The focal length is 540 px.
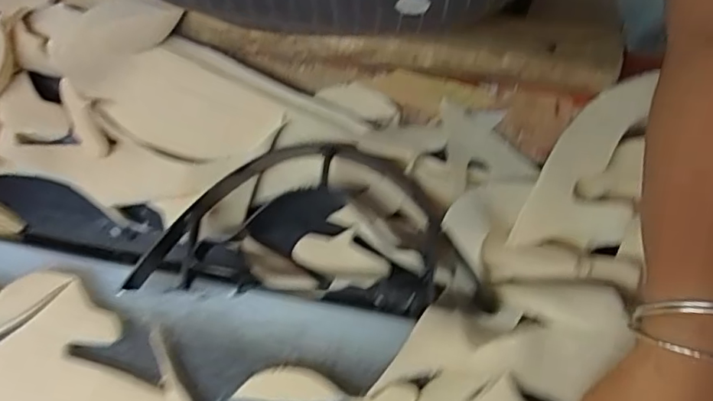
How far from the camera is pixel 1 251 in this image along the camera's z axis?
415 millimetres

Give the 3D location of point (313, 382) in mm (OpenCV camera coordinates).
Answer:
(-31, 131, 386)

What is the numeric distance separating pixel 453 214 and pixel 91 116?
0.959ft

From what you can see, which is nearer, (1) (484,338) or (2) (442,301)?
(1) (484,338)

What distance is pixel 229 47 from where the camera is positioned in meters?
0.44

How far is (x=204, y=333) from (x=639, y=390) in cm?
29.4

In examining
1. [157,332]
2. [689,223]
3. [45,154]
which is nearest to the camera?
[689,223]

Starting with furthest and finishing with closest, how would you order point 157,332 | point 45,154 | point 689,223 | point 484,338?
point 45,154 > point 157,332 > point 484,338 > point 689,223

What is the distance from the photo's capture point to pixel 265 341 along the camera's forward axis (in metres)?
0.41

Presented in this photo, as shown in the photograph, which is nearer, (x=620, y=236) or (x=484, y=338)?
(x=484, y=338)

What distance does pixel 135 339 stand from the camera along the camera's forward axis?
1.337 ft

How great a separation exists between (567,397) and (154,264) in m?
0.31

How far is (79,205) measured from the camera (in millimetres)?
460

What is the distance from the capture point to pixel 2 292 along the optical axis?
1.344 ft

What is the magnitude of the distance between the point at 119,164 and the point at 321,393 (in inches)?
9.60

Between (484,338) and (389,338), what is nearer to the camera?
(484,338)

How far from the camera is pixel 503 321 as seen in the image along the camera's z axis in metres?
0.39

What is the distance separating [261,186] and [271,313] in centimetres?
10.1

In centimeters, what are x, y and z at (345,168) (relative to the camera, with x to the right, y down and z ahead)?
(-0.9, -2.6, 43.3)

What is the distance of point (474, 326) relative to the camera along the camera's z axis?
378mm

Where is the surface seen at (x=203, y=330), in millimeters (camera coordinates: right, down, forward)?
(-117, 99, 410)

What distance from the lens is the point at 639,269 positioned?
1.253 ft

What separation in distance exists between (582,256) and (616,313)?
0.165 ft
